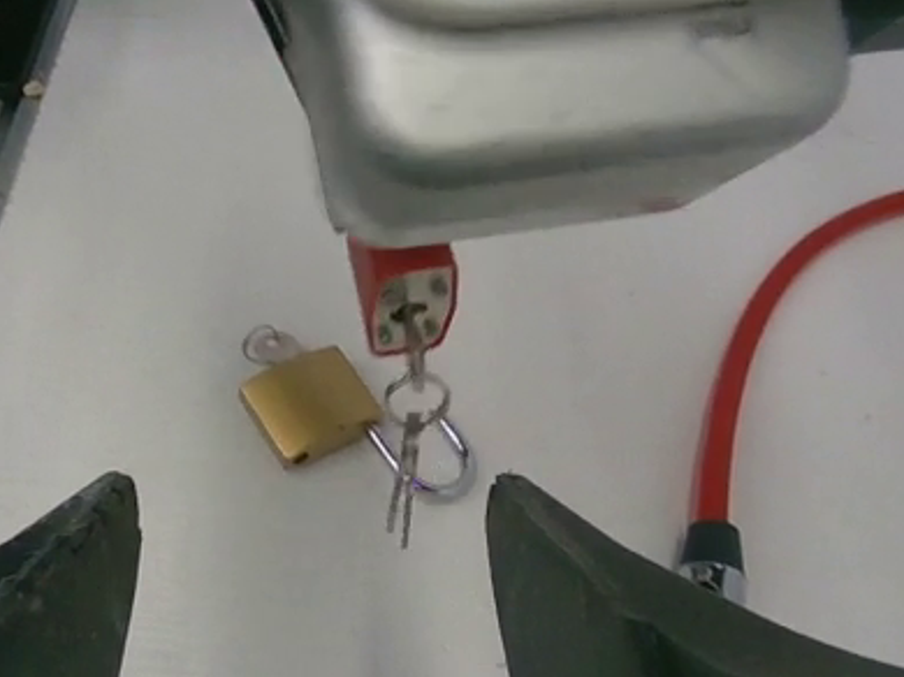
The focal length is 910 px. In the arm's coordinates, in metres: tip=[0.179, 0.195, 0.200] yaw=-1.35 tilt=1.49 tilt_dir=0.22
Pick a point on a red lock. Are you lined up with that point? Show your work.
Red lock: pixel (399, 281)
Going straight down, the gripper lands at: (314, 498)
Offset right in the picture: about 0.018 m
Offset up in the picture: about 0.051 m
Picture right, in the arm's axes = (cos(yaw), sin(yaw)) = (cos(-1.35), sin(-1.35)) = (0.219, -0.976)
Picture up, in the arm's axes = (-sin(yaw), cos(yaw)) = (0.976, 0.219)
Move = offset right * picture right + offset up * picture up = 0.018 * (0.219, -0.976) + 0.051 * (0.976, 0.219) = (0.054, -0.006) m
New position = tip + move = (0.179, 0.195) + (0.054, -0.006) = (0.233, 0.189) m
Length of the move = sqrt(0.054^2 + (-0.006)^2) = 0.054 m
Lined up (within 0.02 m)? 0.054 >= 0.02, so no
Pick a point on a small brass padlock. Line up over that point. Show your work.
Small brass padlock: pixel (311, 406)
Going straight down, the gripper lands at: (314, 498)
Offset right in the picture: about 0.015 m
Offset up in the picture: about 0.134 m
Picture right, in the arm's axes = (cos(yaw), sin(yaw)) = (cos(-1.35), sin(-1.35)) = (0.219, -0.976)
Picture up, in the arm's axes = (-sin(yaw), cos(yaw)) = (0.976, 0.219)
Move = offset right * picture right + offset up * picture up = 0.015 * (0.219, -0.976) + 0.134 * (0.976, 0.219) = (0.134, 0.015) m
New position = tip + move = (0.179, 0.195) + (0.134, 0.015) = (0.313, 0.210) m
Length of the move = sqrt(0.134^2 + 0.015^2) = 0.135 m
Lined up before moving (within 0.02 m)? 0.135 >= 0.02, so no
